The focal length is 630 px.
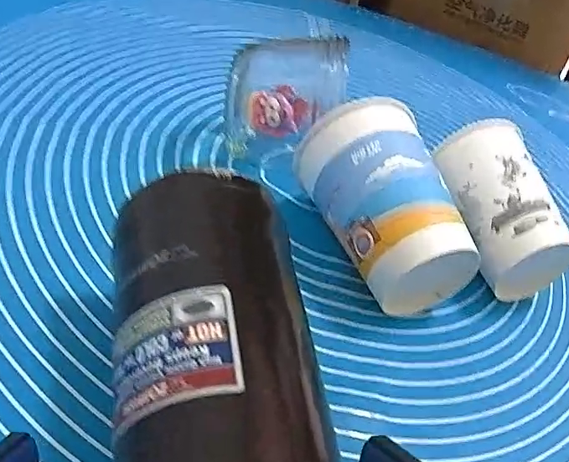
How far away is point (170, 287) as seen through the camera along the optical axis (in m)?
0.17

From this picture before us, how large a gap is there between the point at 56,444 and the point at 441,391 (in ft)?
0.52

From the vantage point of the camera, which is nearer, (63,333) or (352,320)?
(63,333)

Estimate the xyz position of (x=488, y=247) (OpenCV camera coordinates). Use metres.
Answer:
(0.099, 0.006, 0.293)

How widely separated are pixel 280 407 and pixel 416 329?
14.9cm

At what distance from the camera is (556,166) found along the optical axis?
0.47m

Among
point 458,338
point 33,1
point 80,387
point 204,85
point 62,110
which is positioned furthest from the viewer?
point 33,1

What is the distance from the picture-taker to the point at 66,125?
32.5 centimetres

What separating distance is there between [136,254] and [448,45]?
0.52m

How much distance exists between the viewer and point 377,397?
243 mm

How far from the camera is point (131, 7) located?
0.47 meters

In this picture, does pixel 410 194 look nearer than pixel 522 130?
Yes

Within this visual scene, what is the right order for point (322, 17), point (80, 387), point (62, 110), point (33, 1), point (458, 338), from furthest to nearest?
1. point (322, 17)
2. point (33, 1)
3. point (62, 110)
4. point (458, 338)
5. point (80, 387)

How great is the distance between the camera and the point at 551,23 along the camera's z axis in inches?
26.07

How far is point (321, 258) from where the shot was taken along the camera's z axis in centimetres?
29.7

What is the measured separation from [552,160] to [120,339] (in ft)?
1.37

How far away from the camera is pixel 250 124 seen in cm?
29.6

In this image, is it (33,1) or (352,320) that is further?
(33,1)

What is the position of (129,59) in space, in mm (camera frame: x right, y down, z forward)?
(-101, -117, 400)

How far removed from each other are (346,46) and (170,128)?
110mm

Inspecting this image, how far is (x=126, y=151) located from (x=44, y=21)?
177mm

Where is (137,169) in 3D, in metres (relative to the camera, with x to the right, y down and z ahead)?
(-0.074, -0.032, 0.309)

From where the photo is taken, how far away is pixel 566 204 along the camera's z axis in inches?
16.69
